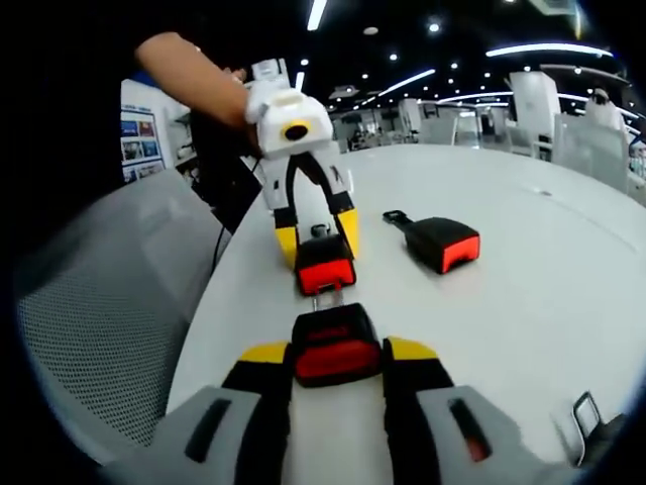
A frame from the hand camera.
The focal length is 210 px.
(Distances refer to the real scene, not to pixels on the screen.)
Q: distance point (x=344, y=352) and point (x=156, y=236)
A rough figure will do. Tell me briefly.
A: Just about 11 in.
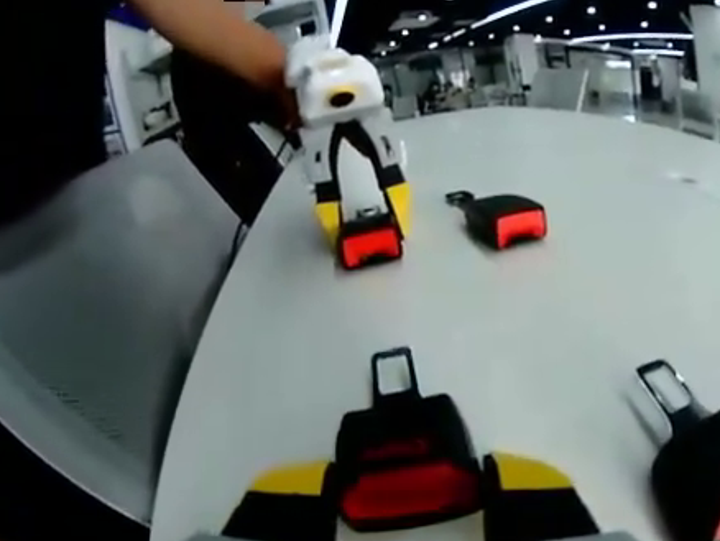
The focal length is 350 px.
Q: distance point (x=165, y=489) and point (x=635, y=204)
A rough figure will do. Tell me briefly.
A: Just about 18 in.
